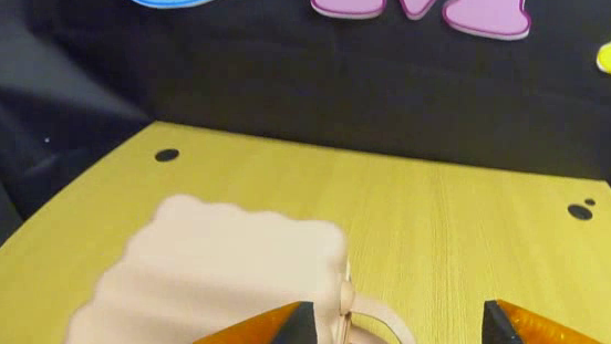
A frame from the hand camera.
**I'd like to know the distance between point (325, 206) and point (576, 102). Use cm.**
~49.9 centimetres

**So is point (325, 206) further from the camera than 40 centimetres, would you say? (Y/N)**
Y

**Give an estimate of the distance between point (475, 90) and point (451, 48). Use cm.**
~9.7 centimetres

